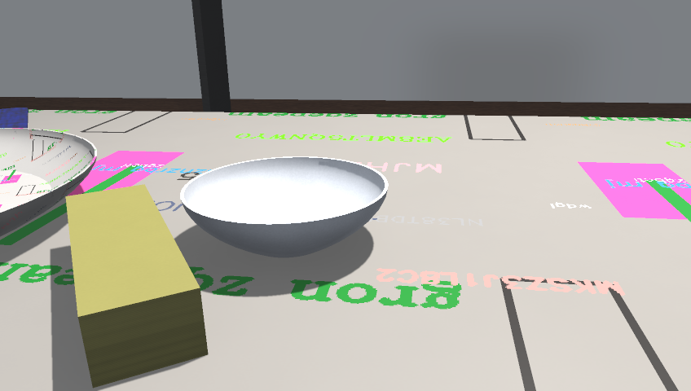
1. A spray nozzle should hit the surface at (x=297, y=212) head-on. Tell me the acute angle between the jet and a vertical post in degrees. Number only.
30
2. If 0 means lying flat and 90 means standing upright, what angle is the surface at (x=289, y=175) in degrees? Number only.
54
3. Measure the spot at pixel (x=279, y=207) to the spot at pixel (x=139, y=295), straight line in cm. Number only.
11.9
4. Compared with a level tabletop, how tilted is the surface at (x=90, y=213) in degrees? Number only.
0
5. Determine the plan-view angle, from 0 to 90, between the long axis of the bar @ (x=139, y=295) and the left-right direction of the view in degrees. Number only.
63
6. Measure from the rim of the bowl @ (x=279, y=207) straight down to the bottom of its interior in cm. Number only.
2.4
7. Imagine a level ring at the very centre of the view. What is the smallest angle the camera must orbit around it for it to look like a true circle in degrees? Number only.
70
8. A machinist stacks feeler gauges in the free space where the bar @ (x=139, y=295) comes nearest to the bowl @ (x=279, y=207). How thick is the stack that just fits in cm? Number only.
0.9
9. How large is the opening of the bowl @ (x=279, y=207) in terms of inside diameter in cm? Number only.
8.7
